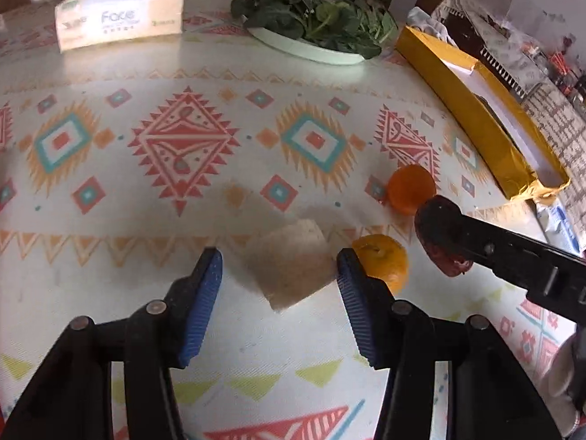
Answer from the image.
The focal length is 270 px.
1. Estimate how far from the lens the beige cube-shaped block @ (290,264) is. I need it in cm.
Maybe 10.3cm.
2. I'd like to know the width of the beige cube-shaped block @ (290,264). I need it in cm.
My estimate is 3.3cm.
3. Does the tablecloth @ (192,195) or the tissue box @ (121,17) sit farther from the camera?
Probably the tissue box.
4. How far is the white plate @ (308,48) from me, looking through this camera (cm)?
The white plate @ (308,48) sits about 25.2cm away.
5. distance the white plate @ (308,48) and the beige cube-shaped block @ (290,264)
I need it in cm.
Around 22.5cm, point to point.
